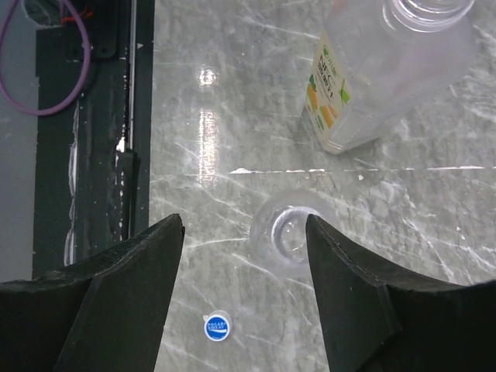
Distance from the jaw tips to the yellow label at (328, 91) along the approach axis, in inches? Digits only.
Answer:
5.2
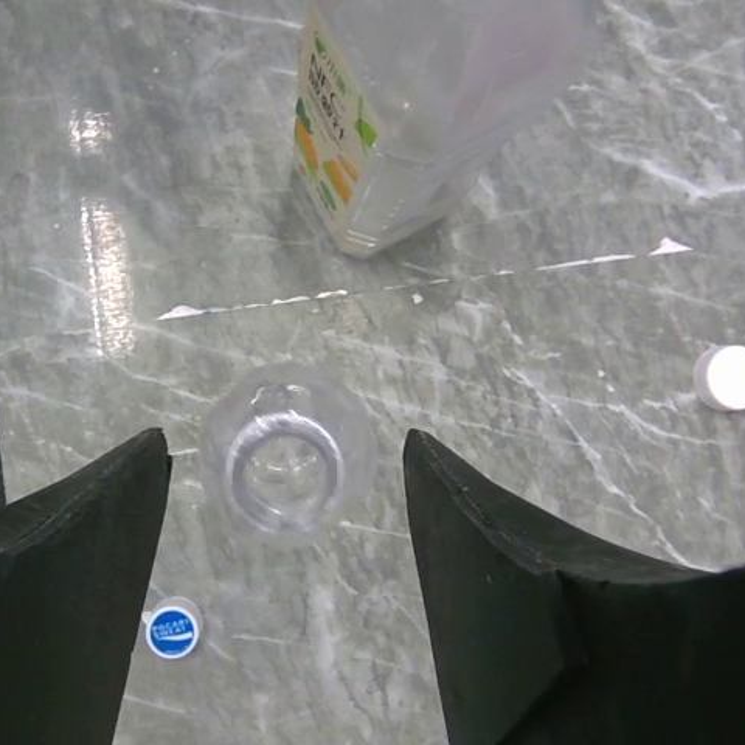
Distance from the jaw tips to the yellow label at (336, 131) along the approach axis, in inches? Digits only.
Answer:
5.9
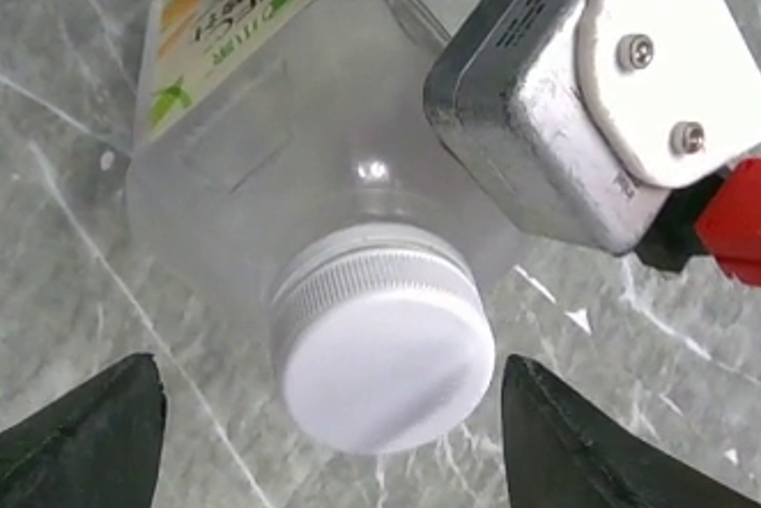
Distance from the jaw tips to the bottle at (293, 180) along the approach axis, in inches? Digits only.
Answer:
1.7
